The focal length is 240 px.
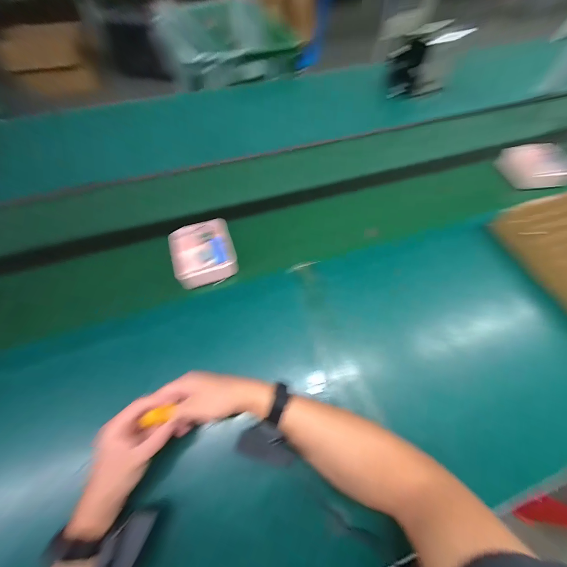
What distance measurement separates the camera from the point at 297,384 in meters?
0.628

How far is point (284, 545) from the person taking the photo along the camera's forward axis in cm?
37.1

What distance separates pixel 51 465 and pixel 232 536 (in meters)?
0.391

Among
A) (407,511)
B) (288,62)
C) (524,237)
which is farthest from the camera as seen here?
(288,62)

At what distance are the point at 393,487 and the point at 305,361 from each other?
36.7 cm

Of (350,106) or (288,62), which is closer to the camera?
(350,106)

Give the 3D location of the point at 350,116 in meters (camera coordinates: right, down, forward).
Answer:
(0.217, -0.545, 0.795)

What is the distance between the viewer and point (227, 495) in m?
0.378

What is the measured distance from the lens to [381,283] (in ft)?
2.057

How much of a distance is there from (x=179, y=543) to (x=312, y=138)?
972 millimetres

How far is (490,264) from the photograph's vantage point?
52.4 cm

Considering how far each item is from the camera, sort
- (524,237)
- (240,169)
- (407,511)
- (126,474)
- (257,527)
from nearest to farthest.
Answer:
(407,511)
(126,474)
(257,527)
(524,237)
(240,169)

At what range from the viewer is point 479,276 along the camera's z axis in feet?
1.750

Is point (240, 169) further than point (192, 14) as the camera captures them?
No

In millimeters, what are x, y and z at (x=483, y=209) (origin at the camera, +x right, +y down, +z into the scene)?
(628, -231, 767)

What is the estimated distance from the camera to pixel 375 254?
629mm

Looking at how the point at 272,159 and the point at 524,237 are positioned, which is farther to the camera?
the point at 272,159

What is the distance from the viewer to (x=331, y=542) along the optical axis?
37.1 centimetres

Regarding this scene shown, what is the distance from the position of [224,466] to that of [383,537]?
0.236 meters

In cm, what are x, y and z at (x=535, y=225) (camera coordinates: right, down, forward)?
(50.6, -11.7, 49.0)

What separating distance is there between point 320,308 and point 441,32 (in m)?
0.916

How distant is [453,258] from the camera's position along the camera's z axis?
56.6 cm

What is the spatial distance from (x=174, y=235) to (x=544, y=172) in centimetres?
90.8
